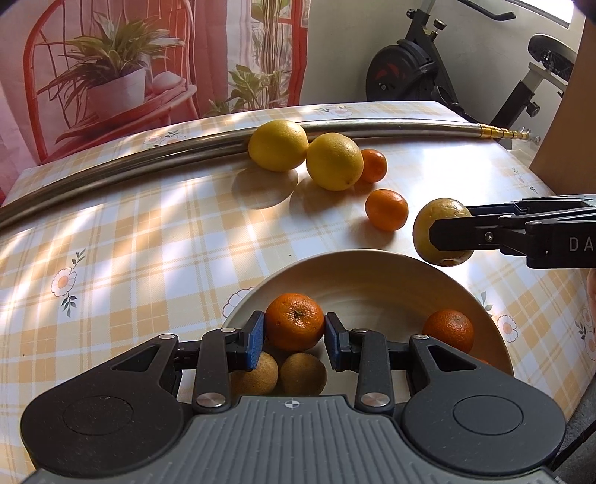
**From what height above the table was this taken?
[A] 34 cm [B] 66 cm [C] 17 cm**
[C] 17 cm

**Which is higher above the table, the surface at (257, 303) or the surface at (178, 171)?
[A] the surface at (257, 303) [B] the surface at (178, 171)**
[A] the surface at (257, 303)

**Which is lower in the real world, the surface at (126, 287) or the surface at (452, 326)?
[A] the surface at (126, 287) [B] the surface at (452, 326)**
[A] the surface at (126, 287)

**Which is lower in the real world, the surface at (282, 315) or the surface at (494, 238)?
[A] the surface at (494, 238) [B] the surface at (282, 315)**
[B] the surface at (282, 315)

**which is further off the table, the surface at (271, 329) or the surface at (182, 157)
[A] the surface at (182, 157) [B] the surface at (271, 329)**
[B] the surface at (271, 329)

